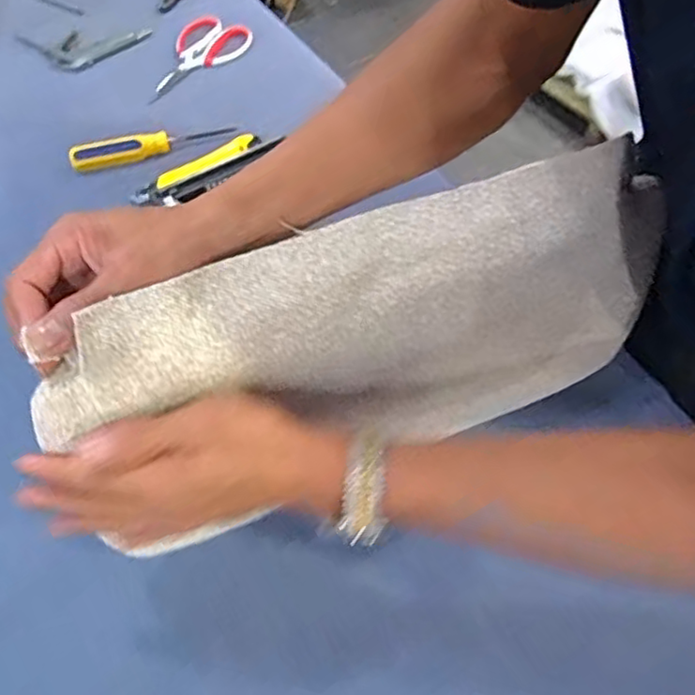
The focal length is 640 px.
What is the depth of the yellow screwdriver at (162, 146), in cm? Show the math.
Edges: (68, 161), (237, 129)
Real size parallel to the image plane ≈ 20.4 cm
Apparent size = √((237 - 68)² + (161 - 129)²) = 172 px
Depth = focal length · real size / apparent size = 640 · 20.4 / 172 = 75.9 cm
